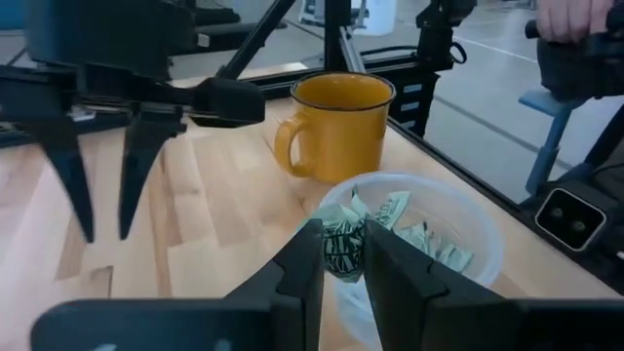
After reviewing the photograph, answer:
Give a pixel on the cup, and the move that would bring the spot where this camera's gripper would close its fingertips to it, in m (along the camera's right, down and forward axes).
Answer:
[343,136], offset (0.019, -0.060, 0.206)

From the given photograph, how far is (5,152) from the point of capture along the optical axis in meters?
0.41

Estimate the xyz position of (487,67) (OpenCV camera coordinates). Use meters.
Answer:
(1.600, -1.028, 2.909)

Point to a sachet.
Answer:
(342, 250)

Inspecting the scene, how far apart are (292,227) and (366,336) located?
0.395 feet

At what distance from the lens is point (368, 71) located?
61.1 centimetres

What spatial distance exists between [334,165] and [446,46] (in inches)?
18.04

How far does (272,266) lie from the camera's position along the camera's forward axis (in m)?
0.07

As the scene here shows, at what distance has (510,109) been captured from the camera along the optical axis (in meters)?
2.22

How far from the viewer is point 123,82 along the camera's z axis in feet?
0.57

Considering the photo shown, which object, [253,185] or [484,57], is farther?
[484,57]

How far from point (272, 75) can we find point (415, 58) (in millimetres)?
303

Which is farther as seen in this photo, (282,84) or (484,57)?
(484,57)

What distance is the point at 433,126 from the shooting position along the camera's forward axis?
2074 mm

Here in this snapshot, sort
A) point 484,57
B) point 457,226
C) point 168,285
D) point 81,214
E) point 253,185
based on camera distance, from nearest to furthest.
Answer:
1. point 81,214
2. point 457,226
3. point 168,285
4. point 253,185
5. point 484,57

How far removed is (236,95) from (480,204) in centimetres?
26.8

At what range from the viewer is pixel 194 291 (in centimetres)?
24.8

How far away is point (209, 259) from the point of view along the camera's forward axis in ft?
0.90

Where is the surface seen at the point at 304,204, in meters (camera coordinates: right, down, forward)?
(-0.010, 0.027, 0.330)
